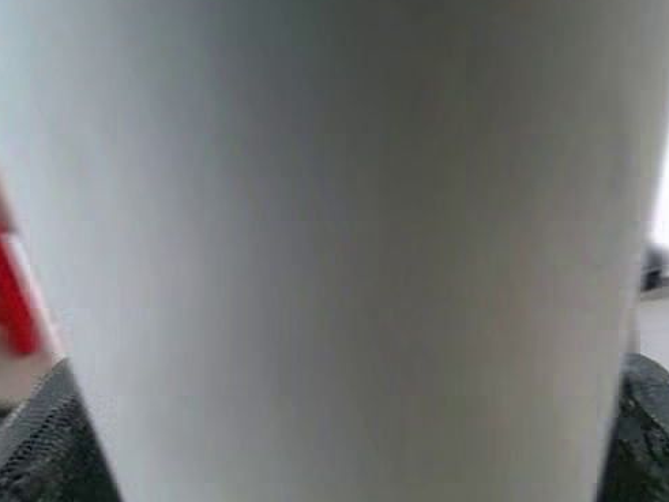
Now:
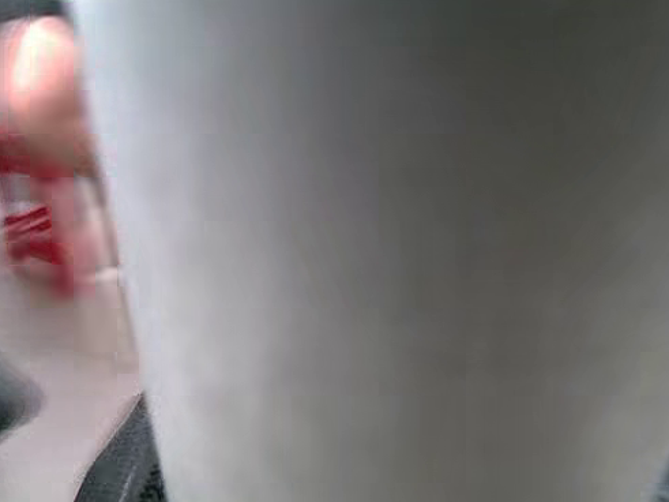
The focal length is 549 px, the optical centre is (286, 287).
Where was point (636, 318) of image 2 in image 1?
out of view
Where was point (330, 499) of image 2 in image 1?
out of view
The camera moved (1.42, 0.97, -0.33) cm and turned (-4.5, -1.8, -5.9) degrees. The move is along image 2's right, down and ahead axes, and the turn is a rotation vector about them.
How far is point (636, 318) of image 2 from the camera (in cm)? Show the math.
Same point in image 1: out of view, so can't triangulate
Depth ≈ 4.6 cm
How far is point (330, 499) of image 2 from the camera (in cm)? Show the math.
Same point in image 1: out of view, so can't triangulate
Depth ≈ 5.5 cm
